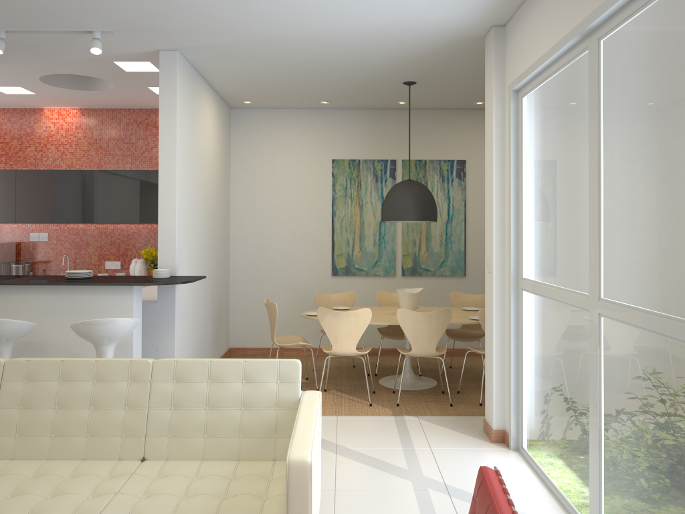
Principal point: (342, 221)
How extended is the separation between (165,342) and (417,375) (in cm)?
288

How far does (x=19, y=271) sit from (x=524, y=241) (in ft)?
20.0

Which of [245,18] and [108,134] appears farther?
[108,134]

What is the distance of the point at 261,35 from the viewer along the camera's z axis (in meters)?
4.81

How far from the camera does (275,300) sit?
7648 mm

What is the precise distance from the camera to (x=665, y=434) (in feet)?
7.85

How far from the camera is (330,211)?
302 inches

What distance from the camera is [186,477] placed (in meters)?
2.81

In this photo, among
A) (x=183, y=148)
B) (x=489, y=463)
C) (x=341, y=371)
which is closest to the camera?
(x=489, y=463)

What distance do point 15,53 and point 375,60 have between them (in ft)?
10.7

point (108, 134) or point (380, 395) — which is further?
point (108, 134)

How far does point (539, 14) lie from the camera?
376 centimetres

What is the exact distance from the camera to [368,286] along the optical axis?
7650 millimetres

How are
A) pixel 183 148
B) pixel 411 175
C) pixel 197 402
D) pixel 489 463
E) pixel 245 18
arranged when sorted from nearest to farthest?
pixel 197 402 < pixel 489 463 < pixel 245 18 < pixel 183 148 < pixel 411 175

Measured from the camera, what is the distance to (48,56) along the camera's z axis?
17.8 ft

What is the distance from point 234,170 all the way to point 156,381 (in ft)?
15.8

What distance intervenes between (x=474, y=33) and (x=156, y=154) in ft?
15.0

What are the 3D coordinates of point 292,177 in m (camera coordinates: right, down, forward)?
(-0.65, -0.58, 7.67)

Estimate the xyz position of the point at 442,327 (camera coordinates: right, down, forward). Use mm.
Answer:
(924, 976, 5474)

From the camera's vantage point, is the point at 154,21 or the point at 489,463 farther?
the point at 154,21

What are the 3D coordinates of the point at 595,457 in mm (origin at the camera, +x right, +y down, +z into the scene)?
(1295, 1203, 3028)

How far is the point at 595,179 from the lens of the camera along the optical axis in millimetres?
3039

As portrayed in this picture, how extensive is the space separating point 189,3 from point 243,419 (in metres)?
2.83
